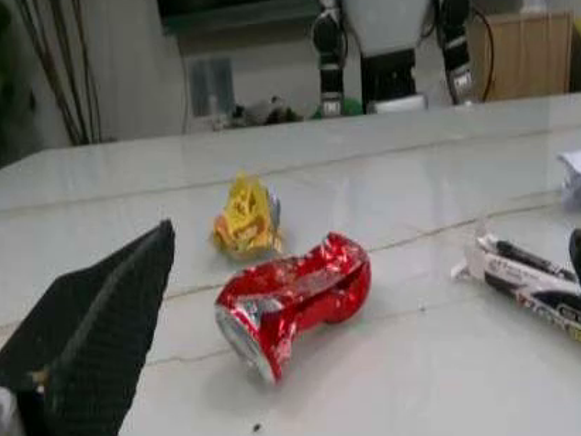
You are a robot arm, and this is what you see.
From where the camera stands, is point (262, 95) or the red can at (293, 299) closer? The red can at (293, 299).
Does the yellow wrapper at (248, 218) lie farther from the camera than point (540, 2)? No.
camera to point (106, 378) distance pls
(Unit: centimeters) 8.8cm.
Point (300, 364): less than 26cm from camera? No.
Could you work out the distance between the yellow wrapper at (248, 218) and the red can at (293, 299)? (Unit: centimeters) 19.1cm.
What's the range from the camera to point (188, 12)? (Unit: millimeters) 2443mm.
